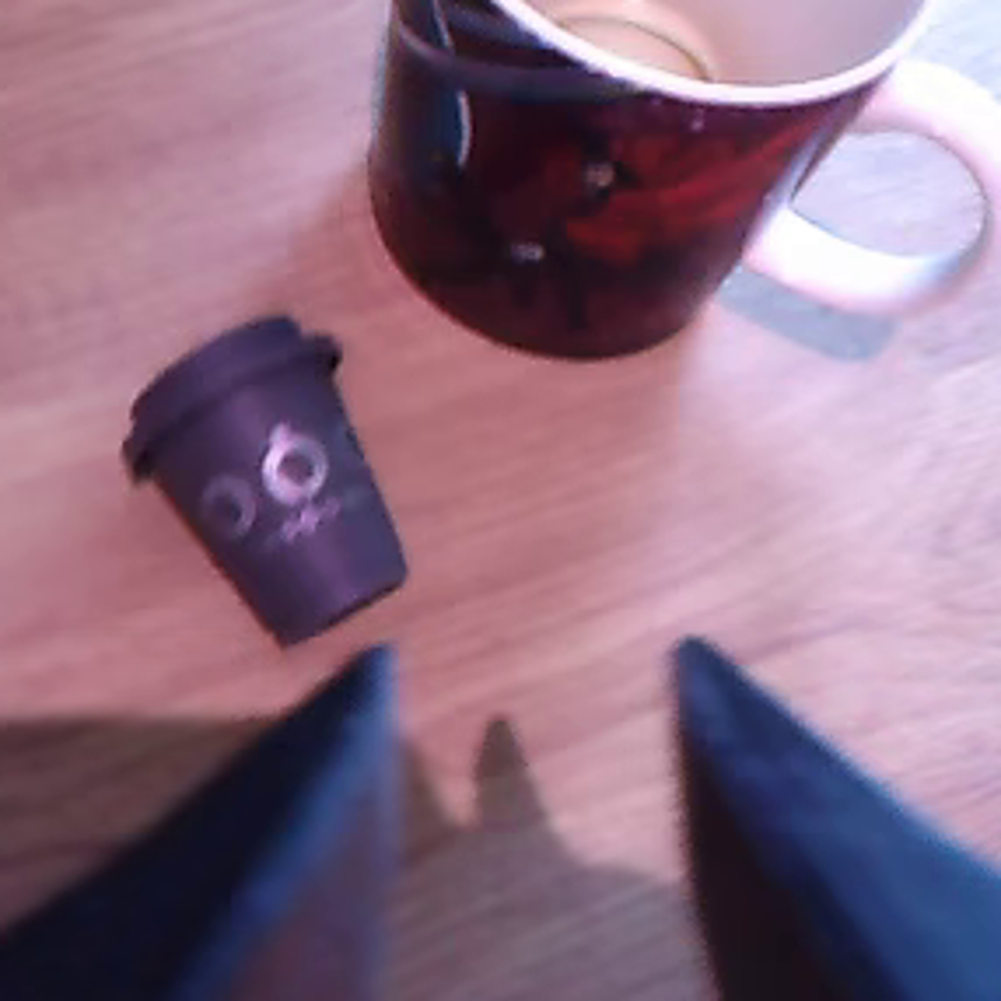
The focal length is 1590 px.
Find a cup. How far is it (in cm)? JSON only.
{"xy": [239, 432], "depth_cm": 22.1}
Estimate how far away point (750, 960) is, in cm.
10.4
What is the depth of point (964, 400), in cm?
29.9
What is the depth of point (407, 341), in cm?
27.9
